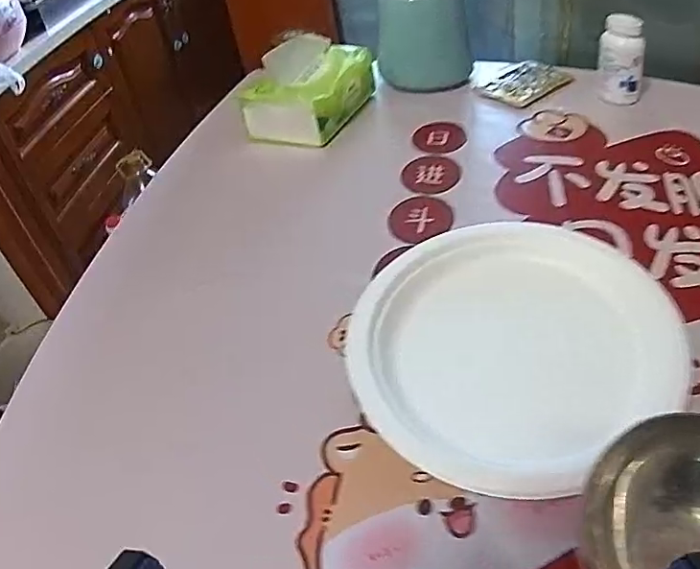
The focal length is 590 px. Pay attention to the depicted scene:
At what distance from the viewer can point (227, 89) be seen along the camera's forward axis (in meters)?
2.157

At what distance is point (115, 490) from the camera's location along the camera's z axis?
360 mm

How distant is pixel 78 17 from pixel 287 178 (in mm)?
1203

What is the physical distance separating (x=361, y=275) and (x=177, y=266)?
170 millimetres

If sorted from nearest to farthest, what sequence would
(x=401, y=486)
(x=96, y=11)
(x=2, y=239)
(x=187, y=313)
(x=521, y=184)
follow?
(x=401, y=486)
(x=187, y=313)
(x=521, y=184)
(x=2, y=239)
(x=96, y=11)

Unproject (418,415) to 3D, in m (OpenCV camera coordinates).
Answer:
(0.042, 0.081, 0.358)

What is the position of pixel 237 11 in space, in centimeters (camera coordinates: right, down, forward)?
(-16.7, -39.8, 78.0)

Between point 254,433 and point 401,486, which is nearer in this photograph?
point 401,486

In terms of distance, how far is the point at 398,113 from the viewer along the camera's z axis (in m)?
0.641

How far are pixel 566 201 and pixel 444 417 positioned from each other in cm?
24.7

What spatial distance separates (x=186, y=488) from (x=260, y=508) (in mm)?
54

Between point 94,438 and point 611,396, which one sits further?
point 94,438

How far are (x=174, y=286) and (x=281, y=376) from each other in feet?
0.497

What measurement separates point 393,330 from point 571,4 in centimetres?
53.5

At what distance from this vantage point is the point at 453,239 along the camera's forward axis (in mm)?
449

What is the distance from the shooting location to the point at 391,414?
34.6 cm

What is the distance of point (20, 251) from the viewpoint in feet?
4.031

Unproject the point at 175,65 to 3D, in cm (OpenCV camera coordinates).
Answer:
(-58.6, -74.4, 182.3)

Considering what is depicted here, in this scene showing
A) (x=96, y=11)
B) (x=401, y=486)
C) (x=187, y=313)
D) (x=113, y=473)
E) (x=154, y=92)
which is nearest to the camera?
(x=401, y=486)

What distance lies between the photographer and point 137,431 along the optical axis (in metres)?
0.391

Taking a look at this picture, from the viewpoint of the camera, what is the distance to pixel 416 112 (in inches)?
25.04

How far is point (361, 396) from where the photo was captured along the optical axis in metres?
0.358

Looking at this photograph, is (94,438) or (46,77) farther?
(46,77)
